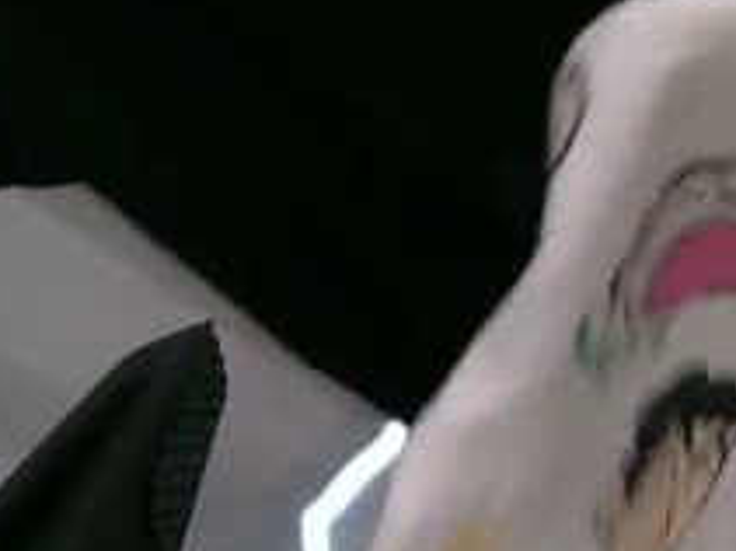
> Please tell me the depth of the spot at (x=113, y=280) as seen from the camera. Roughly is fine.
117 cm
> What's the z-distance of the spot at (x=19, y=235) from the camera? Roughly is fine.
110 cm
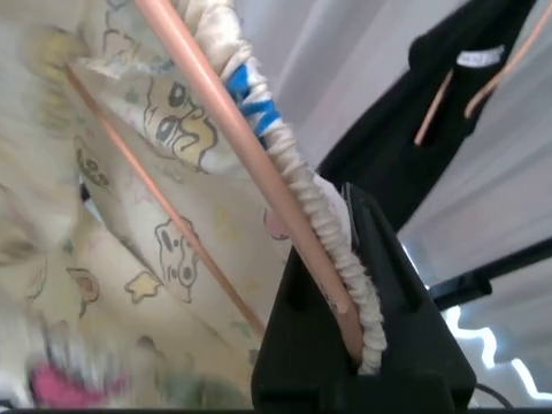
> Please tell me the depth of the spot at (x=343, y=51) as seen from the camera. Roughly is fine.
91 cm
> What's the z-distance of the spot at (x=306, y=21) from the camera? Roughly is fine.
92 cm
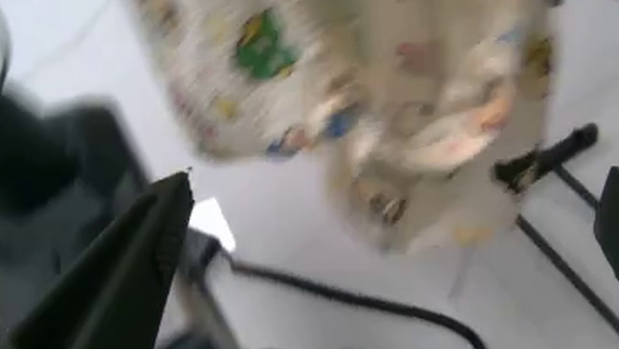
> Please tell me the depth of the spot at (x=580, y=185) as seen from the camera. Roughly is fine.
107 cm
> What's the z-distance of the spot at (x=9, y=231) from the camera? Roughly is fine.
45 cm
